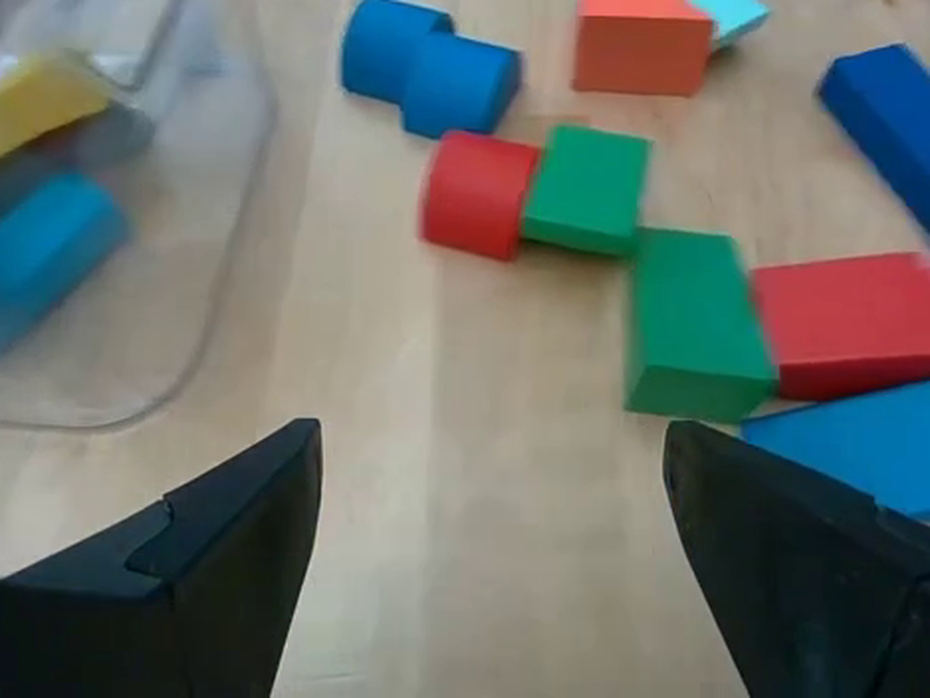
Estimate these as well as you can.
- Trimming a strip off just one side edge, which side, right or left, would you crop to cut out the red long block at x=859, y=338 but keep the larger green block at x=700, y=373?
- Right.
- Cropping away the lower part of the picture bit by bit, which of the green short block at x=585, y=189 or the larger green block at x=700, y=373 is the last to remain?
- The green short block.
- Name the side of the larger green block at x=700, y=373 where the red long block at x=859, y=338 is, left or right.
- Right.
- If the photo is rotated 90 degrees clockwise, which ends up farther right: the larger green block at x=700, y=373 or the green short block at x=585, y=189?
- The green short block.
